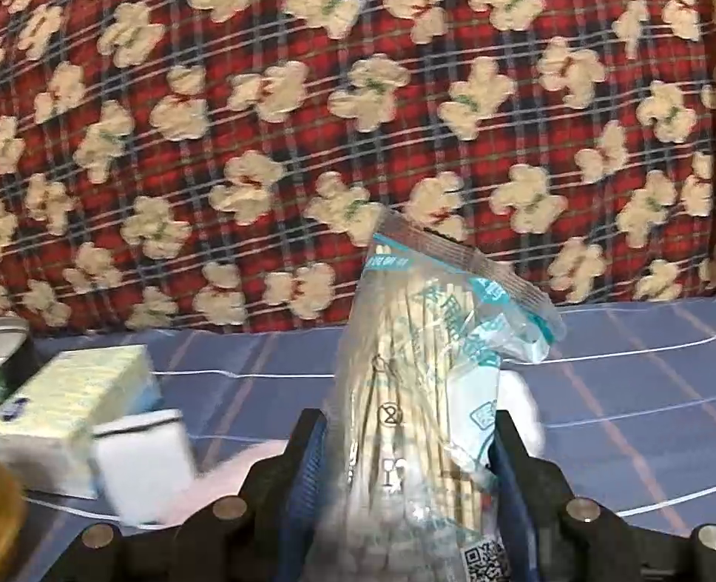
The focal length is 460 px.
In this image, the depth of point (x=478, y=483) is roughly 9.1 cm.
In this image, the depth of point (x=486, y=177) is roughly 43.5 cm.
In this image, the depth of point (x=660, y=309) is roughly 43.3 cm.
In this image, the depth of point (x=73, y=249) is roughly 45.3 cm.
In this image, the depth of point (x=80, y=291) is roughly 47.4 cm.
